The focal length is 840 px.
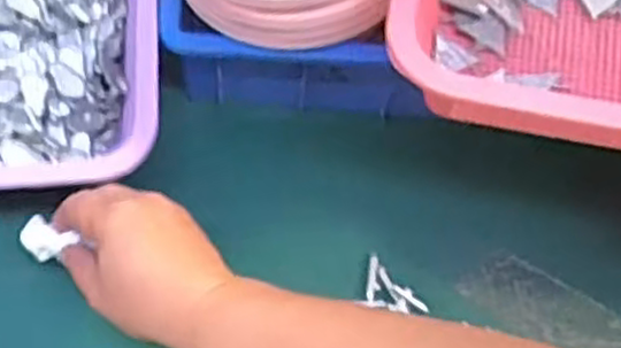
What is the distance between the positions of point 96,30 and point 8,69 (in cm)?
6.4

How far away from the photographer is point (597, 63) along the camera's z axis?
1.657ft

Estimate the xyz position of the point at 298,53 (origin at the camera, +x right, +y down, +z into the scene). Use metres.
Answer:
(-0.008, -0.072, 0.506)

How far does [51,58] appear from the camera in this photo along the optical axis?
0.522 metres

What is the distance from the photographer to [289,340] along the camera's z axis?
38.1 cm

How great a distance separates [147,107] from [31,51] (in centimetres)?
9.7

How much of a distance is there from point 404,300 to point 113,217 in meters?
0.192

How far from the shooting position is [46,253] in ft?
1.574

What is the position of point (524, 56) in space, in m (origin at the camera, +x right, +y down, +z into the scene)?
(0.119, -0.067, 0.503)

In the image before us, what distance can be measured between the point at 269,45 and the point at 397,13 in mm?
97

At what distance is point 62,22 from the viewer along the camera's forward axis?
1.793 ft

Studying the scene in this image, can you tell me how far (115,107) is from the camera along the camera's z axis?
54.8 centimetres

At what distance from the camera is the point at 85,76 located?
530 millimetres

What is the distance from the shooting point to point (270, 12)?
0.482m

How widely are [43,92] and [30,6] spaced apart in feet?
0.223

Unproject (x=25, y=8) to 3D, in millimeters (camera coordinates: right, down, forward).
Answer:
(-189, -111, 537)

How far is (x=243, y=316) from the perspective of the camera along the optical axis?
0.394 metres
